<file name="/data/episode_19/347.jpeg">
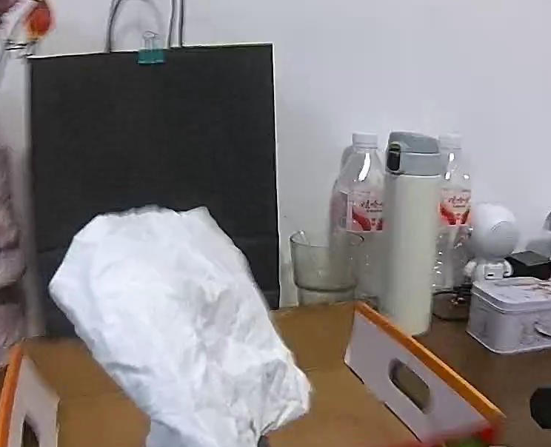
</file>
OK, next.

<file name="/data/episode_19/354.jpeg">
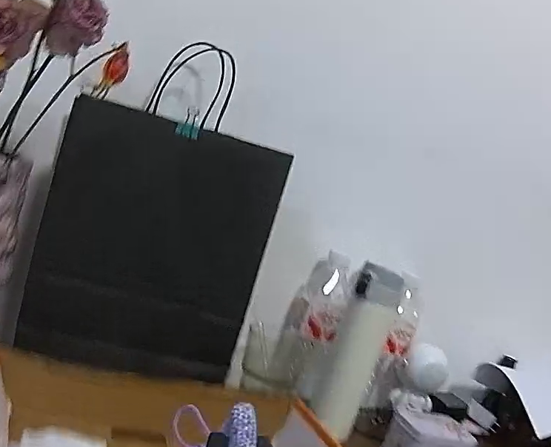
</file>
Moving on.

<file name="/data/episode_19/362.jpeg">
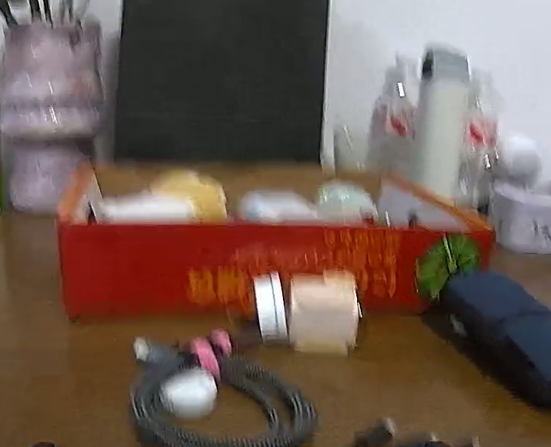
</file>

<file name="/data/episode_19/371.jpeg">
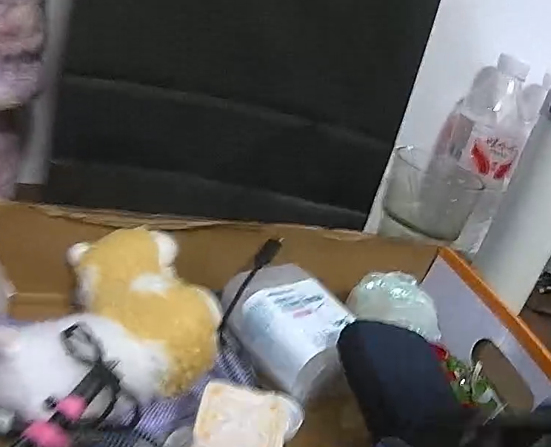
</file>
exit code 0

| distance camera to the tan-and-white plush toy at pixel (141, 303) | 25.8 cm. |
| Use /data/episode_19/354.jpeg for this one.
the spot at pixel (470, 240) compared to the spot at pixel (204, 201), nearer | The spot at pixel (204, 201). |
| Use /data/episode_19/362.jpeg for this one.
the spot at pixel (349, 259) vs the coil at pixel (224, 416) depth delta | 12.1 cm. |
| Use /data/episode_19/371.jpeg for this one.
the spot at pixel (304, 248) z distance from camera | 35.6 cm. |
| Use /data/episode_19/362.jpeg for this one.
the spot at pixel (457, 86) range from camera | 65.7 cm. |
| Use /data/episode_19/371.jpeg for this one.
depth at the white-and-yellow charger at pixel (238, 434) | 21.9 cm. |
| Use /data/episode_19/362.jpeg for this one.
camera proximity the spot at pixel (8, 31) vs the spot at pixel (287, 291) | The spot at pixel (287, 291). |
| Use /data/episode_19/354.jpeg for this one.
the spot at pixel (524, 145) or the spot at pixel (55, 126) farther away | The spot at pixel (524, 145). |
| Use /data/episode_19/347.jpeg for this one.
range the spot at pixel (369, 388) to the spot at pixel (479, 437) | 18.0 cm. |
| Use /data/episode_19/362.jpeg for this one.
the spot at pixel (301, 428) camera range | 24.5 cm. |
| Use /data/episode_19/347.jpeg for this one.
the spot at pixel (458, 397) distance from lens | 37.4 cm. |
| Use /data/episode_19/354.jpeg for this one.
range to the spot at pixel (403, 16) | 75.5 cm. |
